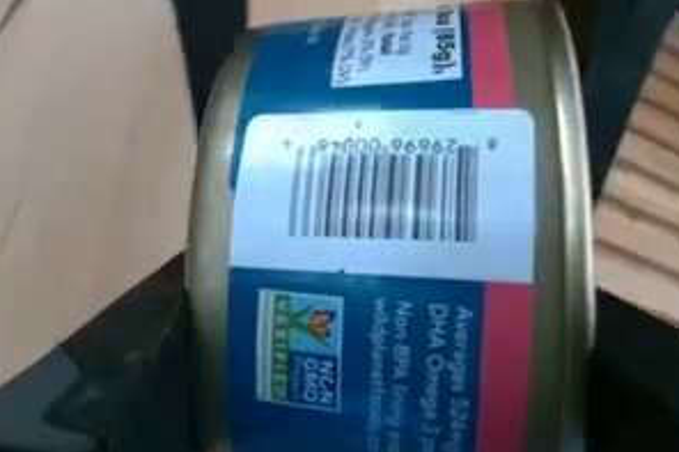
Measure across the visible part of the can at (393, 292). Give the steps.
Actual size: about 4.3 cm
Edge pixels: (189, 292), (590, 292)
Size in the image = 590 - 189 = 401 px
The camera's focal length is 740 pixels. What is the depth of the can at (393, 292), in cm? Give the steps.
Distance from the camera = focal length * actual size / size in the image = 740 * 4.3 / 401 = 7.9 cm
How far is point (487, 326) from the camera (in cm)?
7.4
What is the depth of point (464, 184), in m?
0.08
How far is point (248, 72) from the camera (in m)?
0.09
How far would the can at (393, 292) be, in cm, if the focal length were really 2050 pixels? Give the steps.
Distance from the camera = focal length * actual size / size in the image = 2050 * 4.3 / 401 = 22.0 cm
